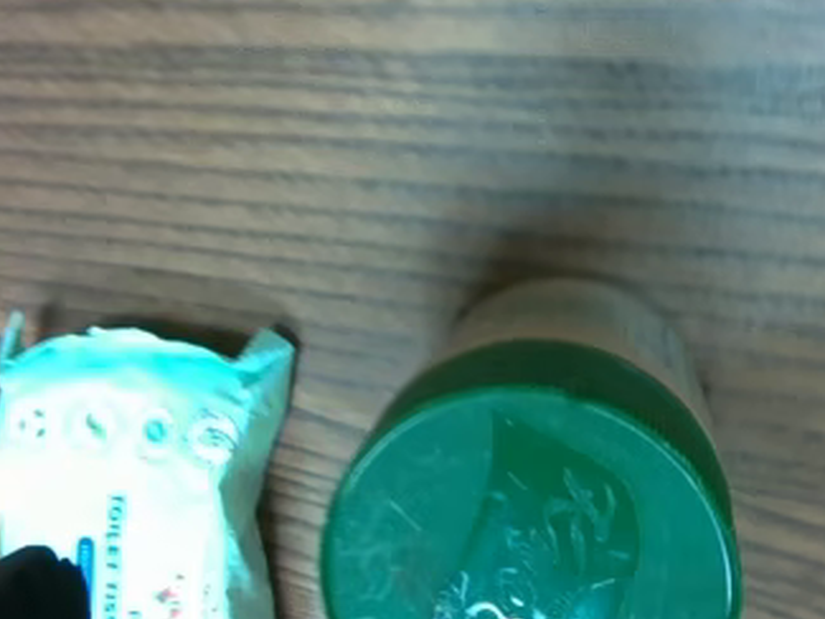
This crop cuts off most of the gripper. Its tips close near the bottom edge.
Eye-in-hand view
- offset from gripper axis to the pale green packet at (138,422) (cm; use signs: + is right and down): [-9.0, 4.0]
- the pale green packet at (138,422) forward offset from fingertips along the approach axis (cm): 9.6
